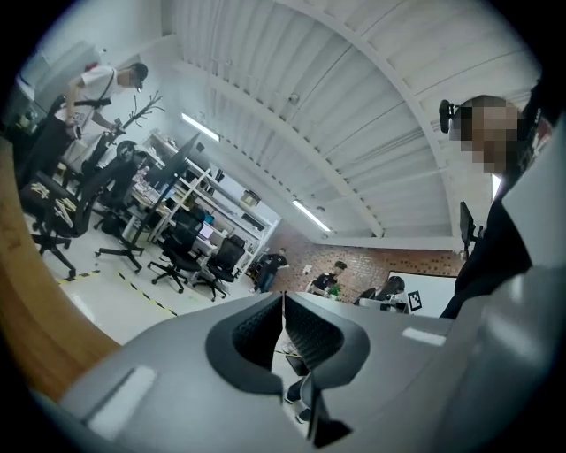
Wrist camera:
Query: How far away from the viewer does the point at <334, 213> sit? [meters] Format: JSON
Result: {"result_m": 3.20}
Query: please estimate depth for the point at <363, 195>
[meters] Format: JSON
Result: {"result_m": 2.20}
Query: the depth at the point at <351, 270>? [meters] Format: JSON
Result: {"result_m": 2.65}
